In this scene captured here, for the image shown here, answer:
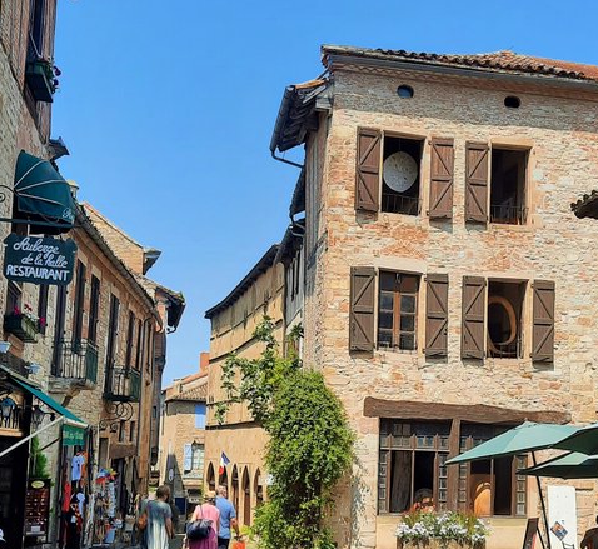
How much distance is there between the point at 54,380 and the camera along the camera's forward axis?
21.8 m

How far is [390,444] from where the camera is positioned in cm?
2190

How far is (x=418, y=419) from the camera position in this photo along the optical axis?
71.9 feet

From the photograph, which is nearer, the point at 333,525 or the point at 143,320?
the point at 333,525

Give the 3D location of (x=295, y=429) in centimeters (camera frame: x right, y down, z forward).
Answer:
(-5, 271, 2102)

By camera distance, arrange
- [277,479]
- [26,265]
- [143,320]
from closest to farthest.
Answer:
1. [26,265]
2. [277,479]
3. [143,320]

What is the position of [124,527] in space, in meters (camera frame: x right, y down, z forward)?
(-4.32, 6.26, 30.17)

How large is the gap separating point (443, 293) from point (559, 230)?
2.77m

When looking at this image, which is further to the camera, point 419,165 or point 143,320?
point 143,320

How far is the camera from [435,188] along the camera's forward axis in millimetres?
22397

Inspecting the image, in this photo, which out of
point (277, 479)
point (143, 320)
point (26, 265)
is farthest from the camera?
point (143, 320)

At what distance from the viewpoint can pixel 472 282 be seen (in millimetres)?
22357

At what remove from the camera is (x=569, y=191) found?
23.0 m

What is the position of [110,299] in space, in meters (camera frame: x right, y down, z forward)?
(-4.62, 0.61, 29.61)

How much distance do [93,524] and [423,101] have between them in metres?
12.2

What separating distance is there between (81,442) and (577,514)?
9.32 metres

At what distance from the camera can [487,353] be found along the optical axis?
22517 mm

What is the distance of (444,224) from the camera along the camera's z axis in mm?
22438

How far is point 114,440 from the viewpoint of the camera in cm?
3127

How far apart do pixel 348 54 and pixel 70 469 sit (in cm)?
968

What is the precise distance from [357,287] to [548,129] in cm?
507

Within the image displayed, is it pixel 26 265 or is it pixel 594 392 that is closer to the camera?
pixel 26 265

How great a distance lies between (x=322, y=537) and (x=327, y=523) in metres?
0.42
